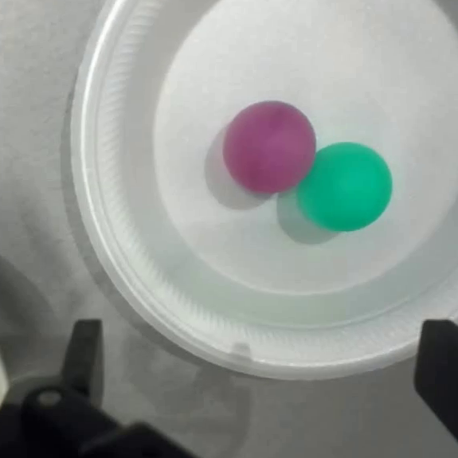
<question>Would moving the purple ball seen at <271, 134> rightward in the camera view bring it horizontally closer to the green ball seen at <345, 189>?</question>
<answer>yes</answer>
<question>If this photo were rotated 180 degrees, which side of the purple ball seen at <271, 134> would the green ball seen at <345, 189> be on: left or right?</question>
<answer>left</answer>
